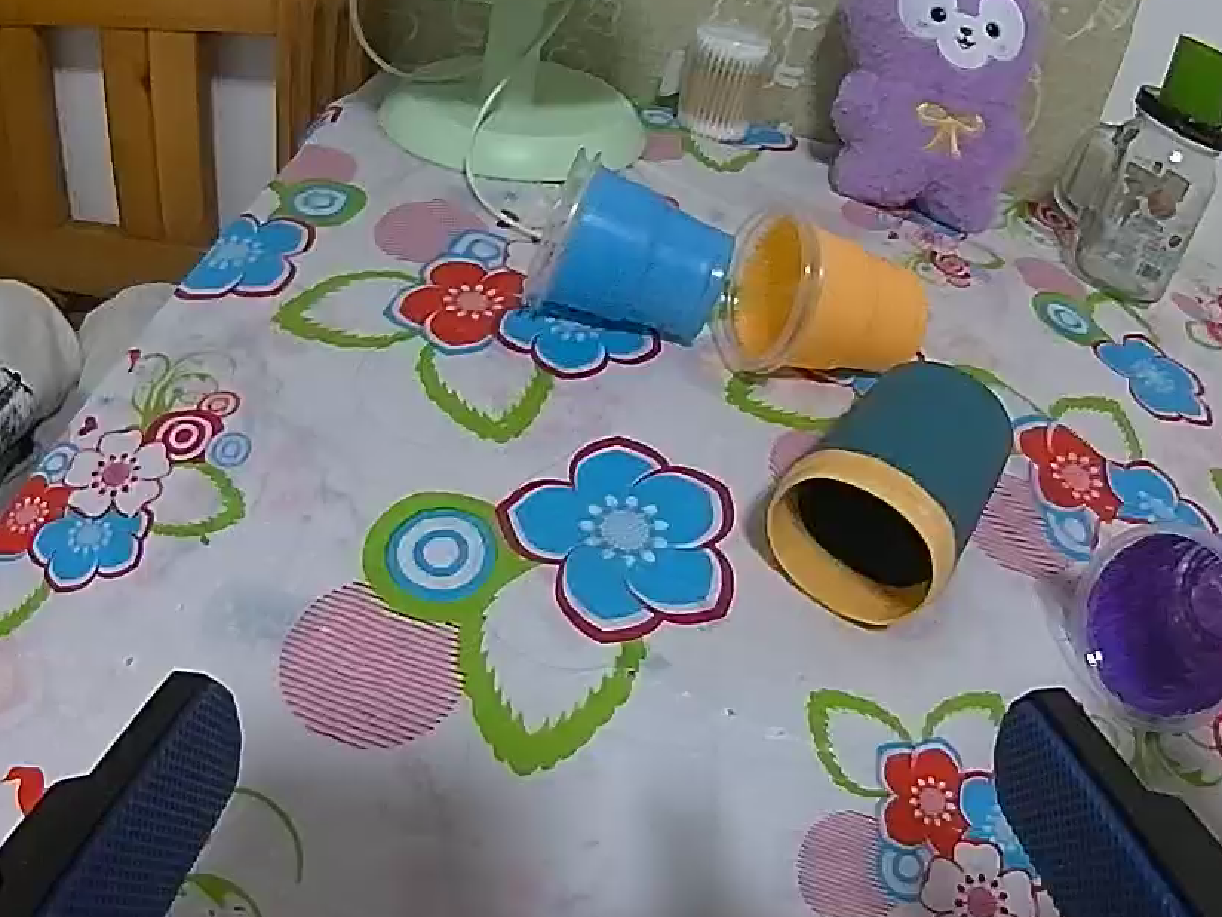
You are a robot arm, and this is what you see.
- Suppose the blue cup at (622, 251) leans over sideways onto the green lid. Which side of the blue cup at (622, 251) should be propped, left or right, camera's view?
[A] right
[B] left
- A
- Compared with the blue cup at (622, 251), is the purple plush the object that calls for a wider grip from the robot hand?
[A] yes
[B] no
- A
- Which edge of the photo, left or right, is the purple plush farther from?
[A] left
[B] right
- A
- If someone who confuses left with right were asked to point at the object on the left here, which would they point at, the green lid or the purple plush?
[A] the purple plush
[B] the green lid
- B
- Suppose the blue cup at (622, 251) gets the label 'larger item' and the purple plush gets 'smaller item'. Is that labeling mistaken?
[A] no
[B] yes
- B
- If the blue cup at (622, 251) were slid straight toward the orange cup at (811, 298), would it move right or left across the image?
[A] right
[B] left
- A
